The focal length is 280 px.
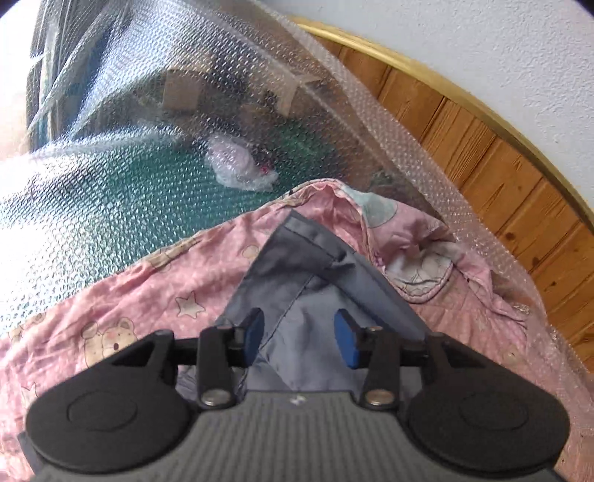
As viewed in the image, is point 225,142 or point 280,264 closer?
point 280,264

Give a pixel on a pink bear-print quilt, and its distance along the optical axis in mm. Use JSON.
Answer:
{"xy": [149, 293], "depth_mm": 220}

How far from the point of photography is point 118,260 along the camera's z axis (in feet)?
0.80

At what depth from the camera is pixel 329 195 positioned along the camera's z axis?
13.99 inches

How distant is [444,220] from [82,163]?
48.8 cm

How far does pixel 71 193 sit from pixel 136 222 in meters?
0.12

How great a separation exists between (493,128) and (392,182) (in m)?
0.17

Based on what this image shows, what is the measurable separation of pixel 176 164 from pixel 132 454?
37.8cm

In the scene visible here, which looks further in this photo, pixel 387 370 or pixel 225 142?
pixel 225 142

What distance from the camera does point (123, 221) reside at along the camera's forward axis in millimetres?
273

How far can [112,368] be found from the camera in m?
0.06

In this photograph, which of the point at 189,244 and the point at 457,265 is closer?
the point at 189,244

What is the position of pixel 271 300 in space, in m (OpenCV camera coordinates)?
(-0.024, 0.040, 0.228)

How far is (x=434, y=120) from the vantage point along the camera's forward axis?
326 mm

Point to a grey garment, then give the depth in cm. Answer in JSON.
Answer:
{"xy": [308, 282], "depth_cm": 23.0}

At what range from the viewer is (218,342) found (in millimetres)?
88

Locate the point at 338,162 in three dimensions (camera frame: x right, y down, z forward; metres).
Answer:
(0.059, -0.136, 0.399)

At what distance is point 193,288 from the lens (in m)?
0.24

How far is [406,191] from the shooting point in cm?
32.3
